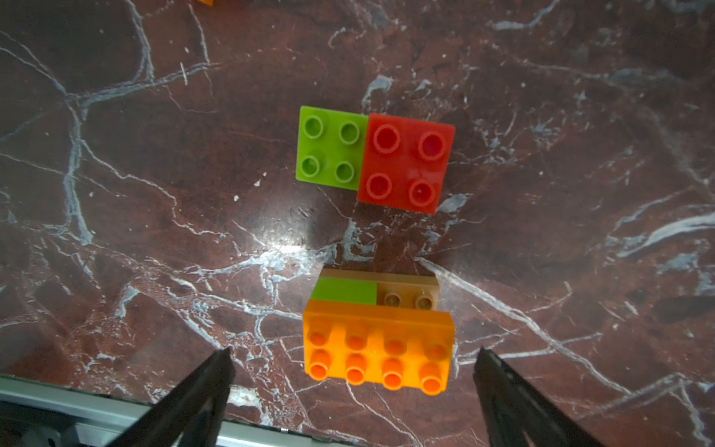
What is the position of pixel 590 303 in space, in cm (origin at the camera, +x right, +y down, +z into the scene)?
(12.7, 4.1, 13.3)

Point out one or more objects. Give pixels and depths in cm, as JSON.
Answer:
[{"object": "red square", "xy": [406, 163], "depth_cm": 9.6}, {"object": "orange brick", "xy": [378, 348], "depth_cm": 10.3}, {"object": "green square", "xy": [331, 149], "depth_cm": 11.5}]

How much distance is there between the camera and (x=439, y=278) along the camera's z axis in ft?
0.454

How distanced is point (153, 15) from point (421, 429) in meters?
0.268

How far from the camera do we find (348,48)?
11.3 centimetres

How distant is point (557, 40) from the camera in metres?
0.103

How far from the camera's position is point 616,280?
0.128 meters

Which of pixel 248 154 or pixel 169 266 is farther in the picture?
pixel 169 266

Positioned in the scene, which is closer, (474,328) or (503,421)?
(503,421)

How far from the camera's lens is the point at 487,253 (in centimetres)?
13.1

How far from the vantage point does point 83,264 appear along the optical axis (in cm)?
16.4

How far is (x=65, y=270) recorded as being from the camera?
0.167 m

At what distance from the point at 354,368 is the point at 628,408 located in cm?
17.4

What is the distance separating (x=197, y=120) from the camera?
129 mm

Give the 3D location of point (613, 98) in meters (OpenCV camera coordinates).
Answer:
(0.112, -0.048, 0.107)

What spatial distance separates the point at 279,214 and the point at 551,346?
0.168 m

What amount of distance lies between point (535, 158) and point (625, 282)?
7.8 cm

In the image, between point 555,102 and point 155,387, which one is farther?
point 155,387
